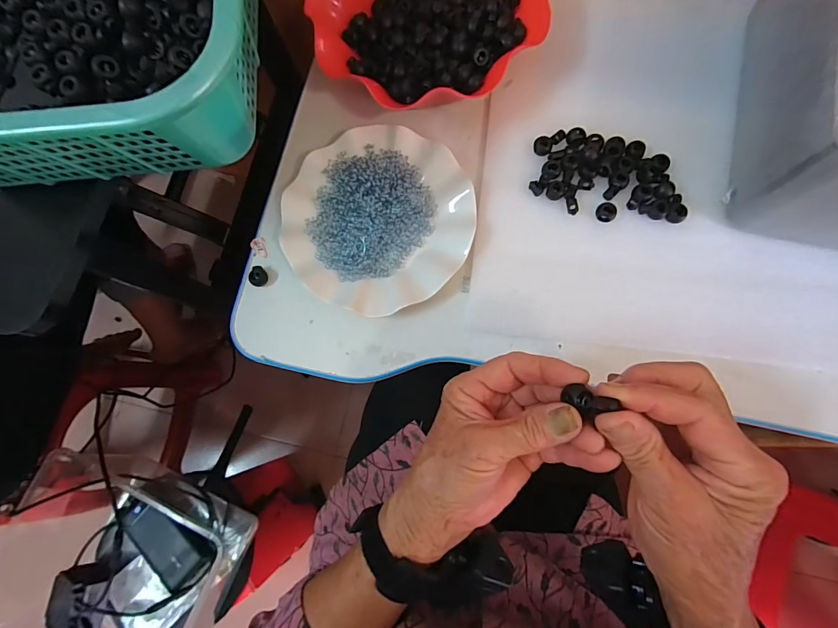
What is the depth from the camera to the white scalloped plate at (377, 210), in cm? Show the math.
Edge pixels: (281, 221), (476, 221)
Physical size parallel to the image plane ~ 18.6 cm
Size in the image = 476 - 281 = 195 px
Focal length ~ 390 px
Distance from the camera = focal length * physical size / size in the image = 390 * 18.6 / 195 = 37.2 cm
